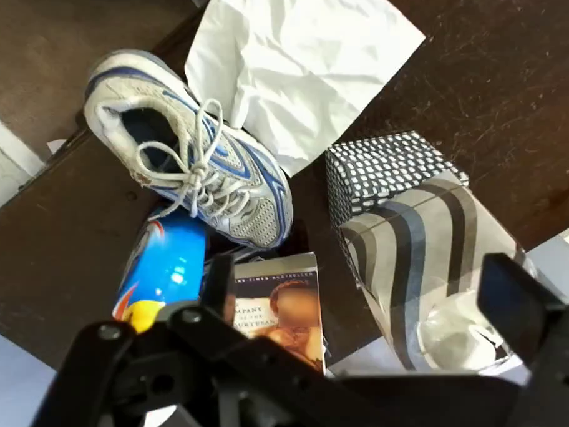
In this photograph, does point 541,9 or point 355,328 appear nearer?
point 541,9

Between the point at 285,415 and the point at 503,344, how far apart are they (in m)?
0.317

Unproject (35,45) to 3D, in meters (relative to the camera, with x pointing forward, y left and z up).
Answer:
(1.169, 0.644, 0.435)

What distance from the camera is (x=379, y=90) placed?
0.510m

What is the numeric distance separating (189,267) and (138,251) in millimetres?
58

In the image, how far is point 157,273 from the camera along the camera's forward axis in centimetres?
44.6

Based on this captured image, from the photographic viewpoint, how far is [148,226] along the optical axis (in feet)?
1.661

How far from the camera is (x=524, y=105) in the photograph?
1.778 feet

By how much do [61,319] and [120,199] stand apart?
8.30 inches

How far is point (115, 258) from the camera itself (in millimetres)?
577

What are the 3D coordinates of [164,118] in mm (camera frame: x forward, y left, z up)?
(427, 113, 89)

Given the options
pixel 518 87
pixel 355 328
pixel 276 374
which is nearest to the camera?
pixel 276 374

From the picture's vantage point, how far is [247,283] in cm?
54.7

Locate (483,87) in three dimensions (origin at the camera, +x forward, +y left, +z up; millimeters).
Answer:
(524, -225, 142)

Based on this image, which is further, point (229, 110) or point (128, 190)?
point (128, 190)

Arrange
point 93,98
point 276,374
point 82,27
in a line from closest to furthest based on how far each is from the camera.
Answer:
point 276,374
point 93,98
point 82,27

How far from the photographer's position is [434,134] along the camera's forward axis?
21.49 inches

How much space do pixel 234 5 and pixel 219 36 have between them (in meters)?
0.033

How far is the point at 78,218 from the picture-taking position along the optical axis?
54.5cm

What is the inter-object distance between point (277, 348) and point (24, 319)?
63.4cm

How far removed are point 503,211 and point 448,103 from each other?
7.13 inches

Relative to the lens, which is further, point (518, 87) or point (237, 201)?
point (518, 87)

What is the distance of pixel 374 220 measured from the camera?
0.408 metres
